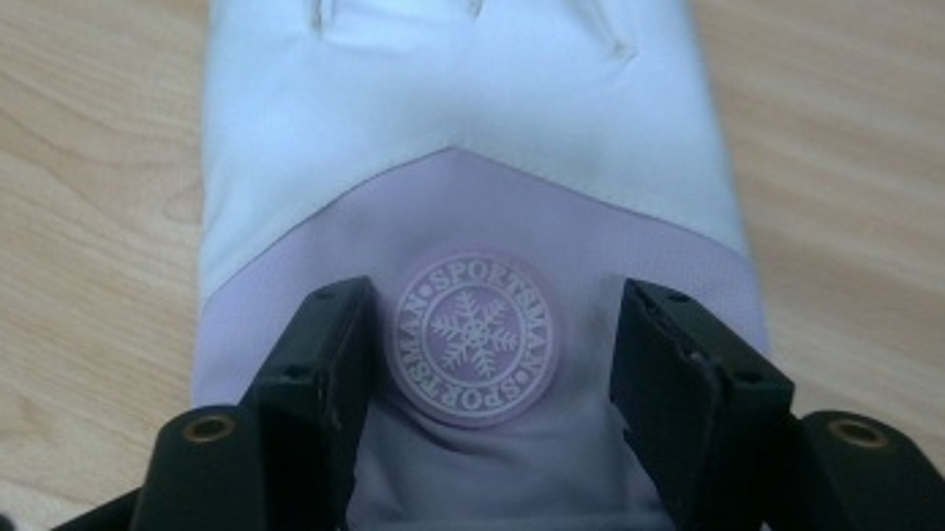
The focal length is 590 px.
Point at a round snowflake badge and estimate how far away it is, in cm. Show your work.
Location: (472, 339)
Edge pixels: (472, 254), (472, 426)
Apparent size = 426 − 254 = 172 px
Physical size ≈ 3.2 cm
Distance from the camera = focal length × physical size ÷ apparent size = 590 × 3.2 ÷ 172 = 11.0 cm
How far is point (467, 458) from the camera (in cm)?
10.2
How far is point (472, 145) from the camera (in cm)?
12.3
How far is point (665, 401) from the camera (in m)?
0.082
